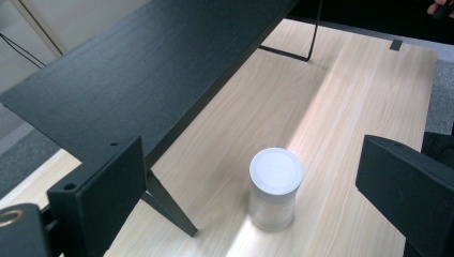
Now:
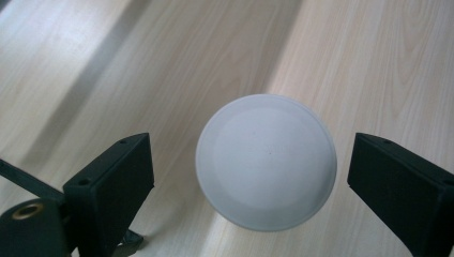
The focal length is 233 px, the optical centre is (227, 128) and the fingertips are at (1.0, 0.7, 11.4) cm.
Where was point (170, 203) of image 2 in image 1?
[216, 212]
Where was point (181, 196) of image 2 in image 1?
[223, 209]
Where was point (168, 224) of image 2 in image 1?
[214, 224]
